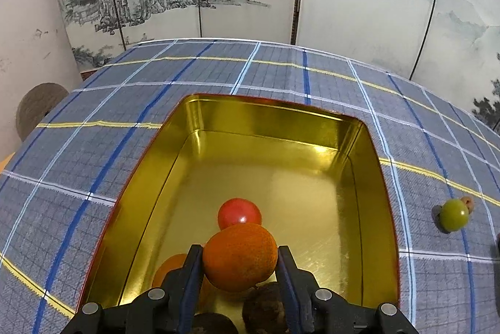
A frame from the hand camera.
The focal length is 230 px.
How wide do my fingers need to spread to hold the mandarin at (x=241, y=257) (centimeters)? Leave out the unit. 3.7
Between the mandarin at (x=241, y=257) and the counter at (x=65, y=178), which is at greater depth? counter
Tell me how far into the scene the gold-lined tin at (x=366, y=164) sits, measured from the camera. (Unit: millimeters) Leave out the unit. 173
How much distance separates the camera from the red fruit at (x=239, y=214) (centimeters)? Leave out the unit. 15.0
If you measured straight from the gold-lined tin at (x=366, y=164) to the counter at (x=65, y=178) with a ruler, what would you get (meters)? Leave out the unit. 0.314
